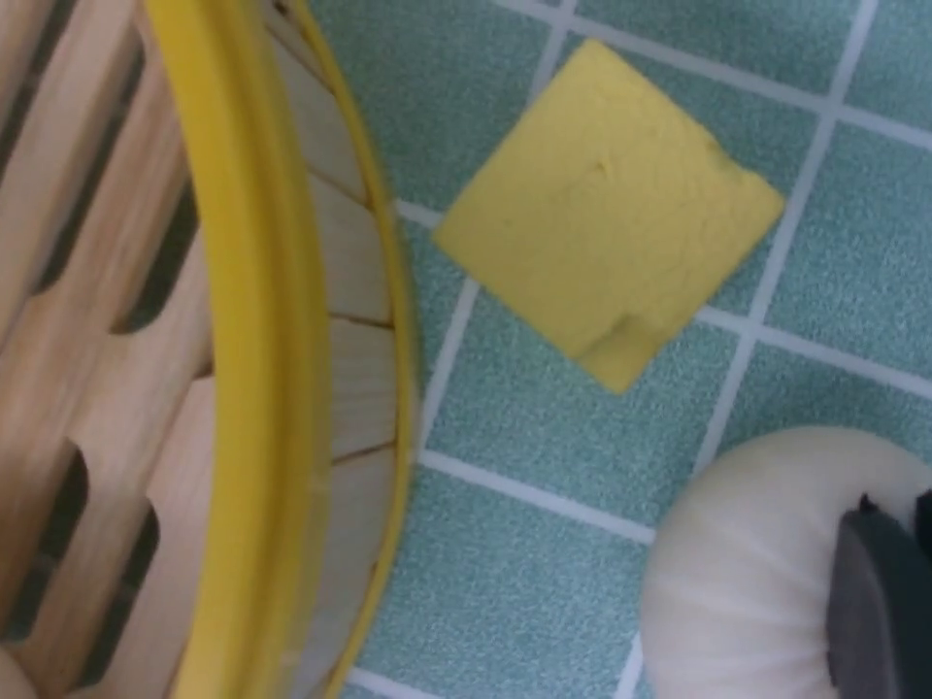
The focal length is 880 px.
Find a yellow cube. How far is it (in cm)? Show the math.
Pixel: (607, 208)
Opposite edges: (507, 135), (707, 301)
Span in the image = √((707 - 507)² + (301 - 135)²) = 260 px
Real span ≈ 3.7 cm
Depth = focal length · real span / span in the image = 880 · 3.7 / 260 = 12.5 cm
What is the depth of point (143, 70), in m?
0.14
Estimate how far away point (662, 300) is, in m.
0.13
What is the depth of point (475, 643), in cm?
16.0
